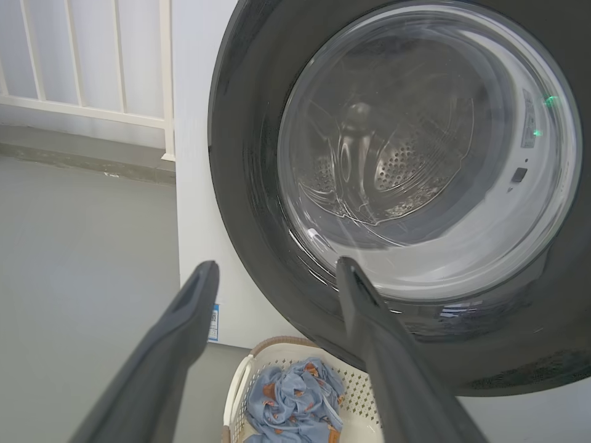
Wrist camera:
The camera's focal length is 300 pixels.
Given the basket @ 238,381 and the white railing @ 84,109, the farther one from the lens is the white railing.
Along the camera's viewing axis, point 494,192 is 43.2cm out.
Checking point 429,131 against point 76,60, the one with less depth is point 429,131.
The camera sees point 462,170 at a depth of 42.6cm.
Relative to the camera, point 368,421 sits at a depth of 53.1cm.
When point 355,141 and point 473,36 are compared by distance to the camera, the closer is point 473,36.
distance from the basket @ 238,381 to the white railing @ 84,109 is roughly 122.2cm
